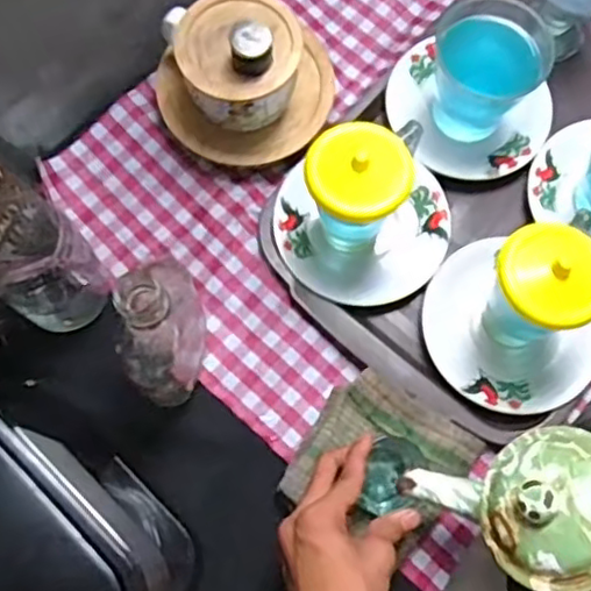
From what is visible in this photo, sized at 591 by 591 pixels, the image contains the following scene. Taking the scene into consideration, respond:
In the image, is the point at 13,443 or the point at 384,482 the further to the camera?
the point at 384,482

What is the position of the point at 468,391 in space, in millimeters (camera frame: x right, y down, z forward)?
(138, 76, 579)

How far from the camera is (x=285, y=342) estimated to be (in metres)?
0.61

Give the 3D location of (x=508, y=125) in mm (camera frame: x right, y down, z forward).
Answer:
(194, -155, 651)

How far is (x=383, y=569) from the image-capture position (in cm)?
46.9

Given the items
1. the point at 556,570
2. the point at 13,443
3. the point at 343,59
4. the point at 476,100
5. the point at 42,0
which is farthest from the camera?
the point at 343,59

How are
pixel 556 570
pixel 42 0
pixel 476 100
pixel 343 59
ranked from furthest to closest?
pixel 343 59 → pixel 476 100 → pixel 42 0 → pixel 556 570

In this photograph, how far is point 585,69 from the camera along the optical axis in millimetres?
685

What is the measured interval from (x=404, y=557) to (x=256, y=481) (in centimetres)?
13.1

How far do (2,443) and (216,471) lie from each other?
26.2 centimetres

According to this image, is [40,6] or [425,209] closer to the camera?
[40,6]

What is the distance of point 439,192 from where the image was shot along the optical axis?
624 millimetres

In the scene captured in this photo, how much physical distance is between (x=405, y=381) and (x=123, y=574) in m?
0.30

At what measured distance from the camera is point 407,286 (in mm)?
606

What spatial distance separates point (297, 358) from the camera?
1.996ft

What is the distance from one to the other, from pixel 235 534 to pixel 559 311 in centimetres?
30.0

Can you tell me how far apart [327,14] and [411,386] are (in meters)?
0.36

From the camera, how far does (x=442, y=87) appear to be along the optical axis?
24.13 inches

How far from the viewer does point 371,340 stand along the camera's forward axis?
0.59m

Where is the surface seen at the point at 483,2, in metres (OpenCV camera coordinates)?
(0.160, -0.250, 0.610)

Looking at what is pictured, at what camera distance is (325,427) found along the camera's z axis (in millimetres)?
567

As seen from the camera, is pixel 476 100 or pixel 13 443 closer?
pixel 13 443

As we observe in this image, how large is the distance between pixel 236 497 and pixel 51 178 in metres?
0.32
